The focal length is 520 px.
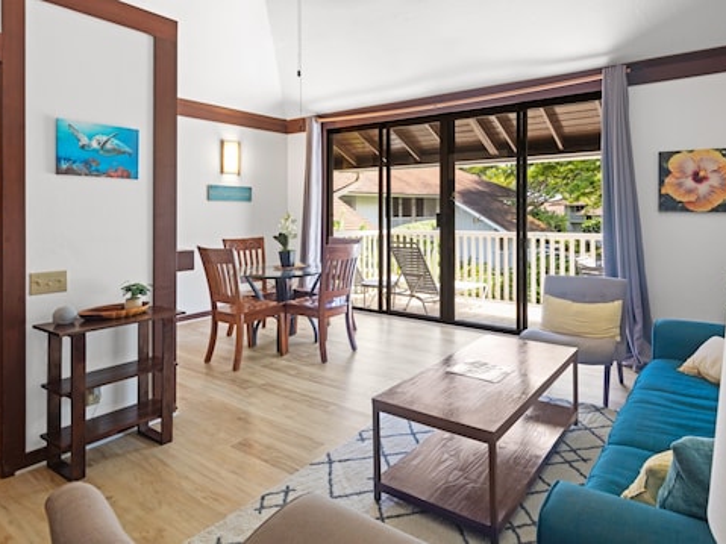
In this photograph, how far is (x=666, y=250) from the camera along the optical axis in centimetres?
431

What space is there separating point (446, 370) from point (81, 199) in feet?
7.08

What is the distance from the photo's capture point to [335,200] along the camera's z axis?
716 cm

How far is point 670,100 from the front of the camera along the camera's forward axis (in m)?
4.20

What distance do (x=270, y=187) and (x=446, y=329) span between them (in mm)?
3169

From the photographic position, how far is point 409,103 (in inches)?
235

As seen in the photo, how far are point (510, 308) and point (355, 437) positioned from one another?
3.44 metres

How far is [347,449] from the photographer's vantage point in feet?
9.46

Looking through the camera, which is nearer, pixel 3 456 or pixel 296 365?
pixel 3 456

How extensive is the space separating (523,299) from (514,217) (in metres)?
0.88

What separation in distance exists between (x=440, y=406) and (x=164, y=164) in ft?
7.26

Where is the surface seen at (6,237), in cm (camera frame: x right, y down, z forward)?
(-169, -17, 259)

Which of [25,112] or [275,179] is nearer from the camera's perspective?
[25,112]

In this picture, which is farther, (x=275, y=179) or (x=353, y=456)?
(x=275, y=179)

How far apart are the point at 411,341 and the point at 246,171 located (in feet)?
10.7

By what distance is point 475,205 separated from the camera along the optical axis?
19.2 ft

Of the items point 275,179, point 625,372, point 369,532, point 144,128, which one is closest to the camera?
point 369,532

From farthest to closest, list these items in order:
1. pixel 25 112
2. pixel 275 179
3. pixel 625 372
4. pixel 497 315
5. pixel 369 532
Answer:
pixel 275 179 → pixel 497 315 → pixel 625 372 → pixel 25 112 → pixel 369 532

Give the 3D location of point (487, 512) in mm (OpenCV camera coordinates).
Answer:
(498, 962, 2048)

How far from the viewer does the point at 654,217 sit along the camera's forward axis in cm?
433

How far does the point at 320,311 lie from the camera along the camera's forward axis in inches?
184

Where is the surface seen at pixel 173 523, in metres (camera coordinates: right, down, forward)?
(-0.79, 1.06, 2.23)

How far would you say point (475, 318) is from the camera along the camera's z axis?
599 cm
